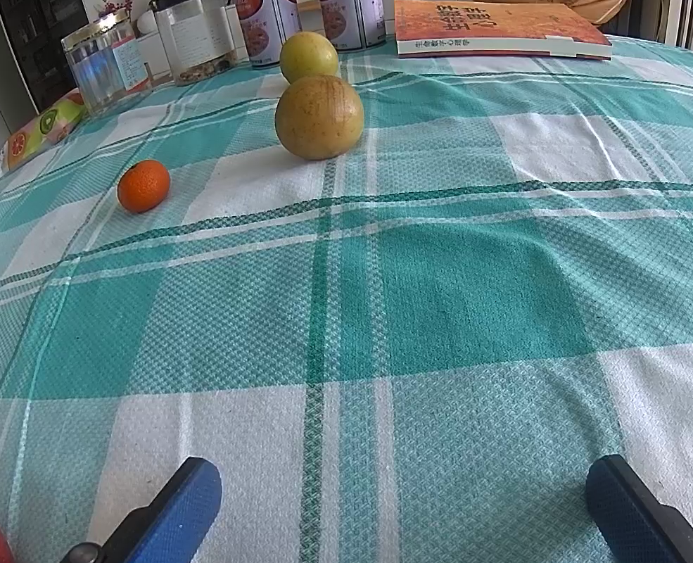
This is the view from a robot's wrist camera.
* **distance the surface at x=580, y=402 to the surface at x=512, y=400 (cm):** 2.2
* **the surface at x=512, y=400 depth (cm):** 12.0
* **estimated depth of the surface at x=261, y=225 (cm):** 20.8
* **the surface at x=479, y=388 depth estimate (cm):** 12.5
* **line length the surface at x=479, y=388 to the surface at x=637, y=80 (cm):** 34.1
